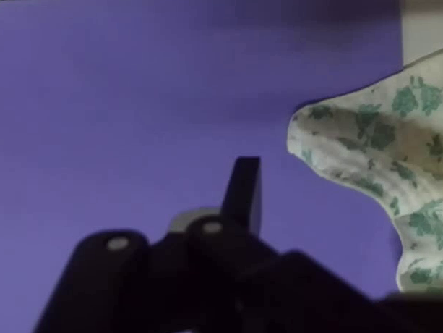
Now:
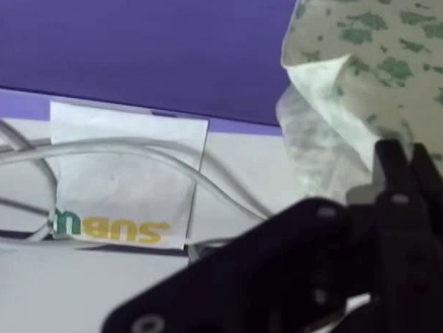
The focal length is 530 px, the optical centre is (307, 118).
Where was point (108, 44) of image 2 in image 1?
out of view
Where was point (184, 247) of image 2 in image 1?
out of view
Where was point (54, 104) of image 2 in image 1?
out of view
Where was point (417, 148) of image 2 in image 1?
on the gripper
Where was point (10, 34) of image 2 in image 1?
out of view
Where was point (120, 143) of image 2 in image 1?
out of view
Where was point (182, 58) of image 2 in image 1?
out of view
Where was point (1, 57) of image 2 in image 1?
out of view
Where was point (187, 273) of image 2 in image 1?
on the gripper
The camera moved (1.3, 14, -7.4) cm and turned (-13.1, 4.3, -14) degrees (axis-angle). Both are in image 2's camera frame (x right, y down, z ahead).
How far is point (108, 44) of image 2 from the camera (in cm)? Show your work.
In image 1: out of view, so can't triangulate
Estimated depth ≈ 40.6 cm
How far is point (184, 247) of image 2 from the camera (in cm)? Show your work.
In image 1: out of view, so can't triangulate
Estimated depth ≈ 54.5 cm
